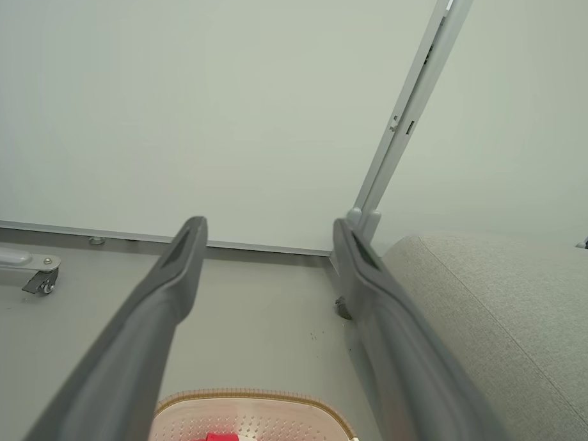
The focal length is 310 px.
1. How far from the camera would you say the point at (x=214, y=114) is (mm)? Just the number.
667
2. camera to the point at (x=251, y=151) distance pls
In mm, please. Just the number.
734
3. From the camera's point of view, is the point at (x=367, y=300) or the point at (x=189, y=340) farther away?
point at (x=189, y=340)
